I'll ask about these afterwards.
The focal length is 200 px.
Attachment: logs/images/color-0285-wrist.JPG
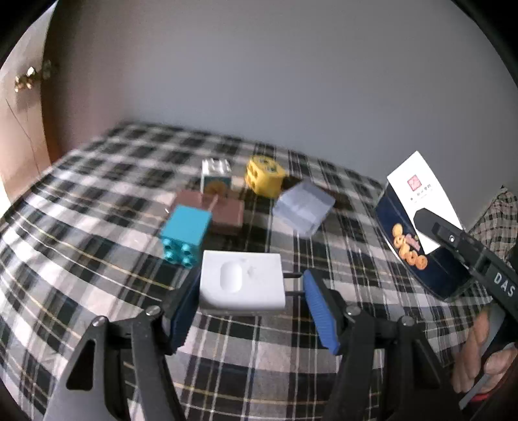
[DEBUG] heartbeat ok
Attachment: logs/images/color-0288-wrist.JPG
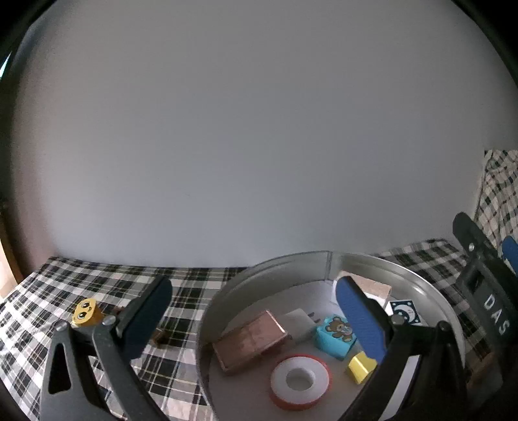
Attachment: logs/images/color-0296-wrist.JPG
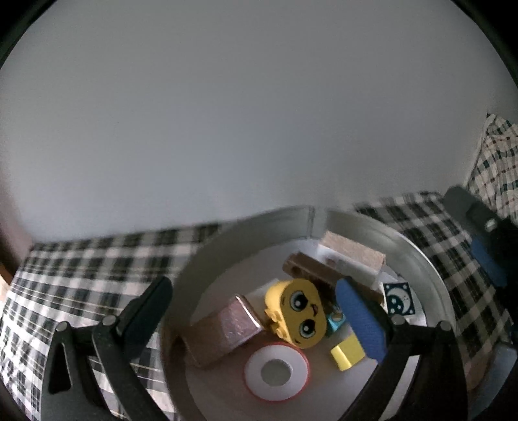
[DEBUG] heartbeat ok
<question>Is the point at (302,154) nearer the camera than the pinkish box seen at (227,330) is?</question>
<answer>No</answer>
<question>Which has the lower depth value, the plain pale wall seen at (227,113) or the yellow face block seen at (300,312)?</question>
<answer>The yellow face block is nearer.</answer>
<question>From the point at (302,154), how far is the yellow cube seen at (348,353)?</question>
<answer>Just about 25.6 cm.</answer>
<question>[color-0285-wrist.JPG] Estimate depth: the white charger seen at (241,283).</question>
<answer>Roughly 10.2 cm from the viewpoint.</answer>
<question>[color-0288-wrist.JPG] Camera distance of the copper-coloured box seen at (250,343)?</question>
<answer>The copper-coloured box seen at (250,343) sits about 16.3 cm away.</answer>
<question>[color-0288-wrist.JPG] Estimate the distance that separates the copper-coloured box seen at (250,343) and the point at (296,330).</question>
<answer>About 5.2 cm apart.</answer>
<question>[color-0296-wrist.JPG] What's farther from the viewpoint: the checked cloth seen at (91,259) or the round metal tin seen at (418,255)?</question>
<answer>The checked cloth lies farther out.</answer>
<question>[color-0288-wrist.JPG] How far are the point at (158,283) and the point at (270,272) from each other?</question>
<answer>Somewhere around 18.2 cm.</answer>
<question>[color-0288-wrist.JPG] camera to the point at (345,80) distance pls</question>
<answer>The depth is 24.2 cm.</answer>
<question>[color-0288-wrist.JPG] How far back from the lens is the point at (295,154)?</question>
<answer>29.5 cm.</answer>
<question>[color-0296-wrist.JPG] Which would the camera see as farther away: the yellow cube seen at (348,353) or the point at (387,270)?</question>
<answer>the point at (387,270)</answer>
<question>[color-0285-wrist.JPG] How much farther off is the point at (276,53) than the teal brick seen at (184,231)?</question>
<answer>It's 13.5 cm farther away.</answer>
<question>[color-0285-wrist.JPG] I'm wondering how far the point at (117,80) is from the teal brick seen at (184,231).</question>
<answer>49.3 cm or so.</answer>
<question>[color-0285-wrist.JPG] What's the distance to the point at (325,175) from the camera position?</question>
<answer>The camera is 35.8 cm from the point at (325,175).</answer>
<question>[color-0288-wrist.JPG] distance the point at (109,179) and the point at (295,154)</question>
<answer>Approximately 34.9 cm.</answer>
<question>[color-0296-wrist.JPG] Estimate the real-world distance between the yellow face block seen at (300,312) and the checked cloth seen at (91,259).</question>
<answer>approx 36.9 cm</answer>
